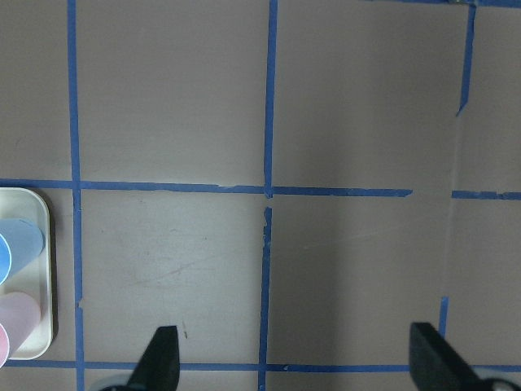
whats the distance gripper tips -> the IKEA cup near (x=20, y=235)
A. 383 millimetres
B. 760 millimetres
A
